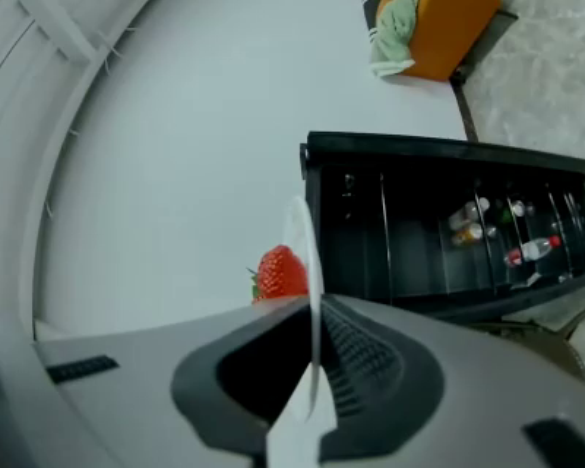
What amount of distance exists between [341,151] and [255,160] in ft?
2.299

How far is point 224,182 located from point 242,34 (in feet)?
3.609

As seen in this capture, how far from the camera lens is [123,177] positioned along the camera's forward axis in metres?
1.071

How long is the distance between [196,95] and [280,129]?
0.577 meters

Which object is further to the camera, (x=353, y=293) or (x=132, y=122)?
(x=132, y=122)

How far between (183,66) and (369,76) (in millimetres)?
1217

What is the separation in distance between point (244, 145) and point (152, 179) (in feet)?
1.738

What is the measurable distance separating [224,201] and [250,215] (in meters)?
0.149

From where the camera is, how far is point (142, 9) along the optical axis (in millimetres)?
1218

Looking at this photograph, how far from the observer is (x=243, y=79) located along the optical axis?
108.1cm

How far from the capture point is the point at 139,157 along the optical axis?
42.31 inches

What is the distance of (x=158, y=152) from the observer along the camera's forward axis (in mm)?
1069

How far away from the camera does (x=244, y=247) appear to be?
1009 mm

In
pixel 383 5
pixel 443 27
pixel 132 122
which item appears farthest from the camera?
pixel 132 122

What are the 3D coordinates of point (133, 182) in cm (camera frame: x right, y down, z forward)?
(-87.4, -24.2, 106.4)

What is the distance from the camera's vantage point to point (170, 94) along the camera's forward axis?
1.100 m

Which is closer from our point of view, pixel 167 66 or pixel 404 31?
pixel 404 31

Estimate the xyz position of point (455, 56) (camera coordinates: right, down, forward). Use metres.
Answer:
(0.907, -0.949, 0.763)

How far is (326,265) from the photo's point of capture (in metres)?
0.685

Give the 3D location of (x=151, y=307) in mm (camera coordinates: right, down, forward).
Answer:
(-682, 380, 1008)

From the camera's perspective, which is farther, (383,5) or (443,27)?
(383,5)

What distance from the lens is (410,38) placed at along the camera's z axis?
0.721m

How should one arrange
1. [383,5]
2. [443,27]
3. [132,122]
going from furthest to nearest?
1. [132,122]
2. [383,5]
3. [443,27]
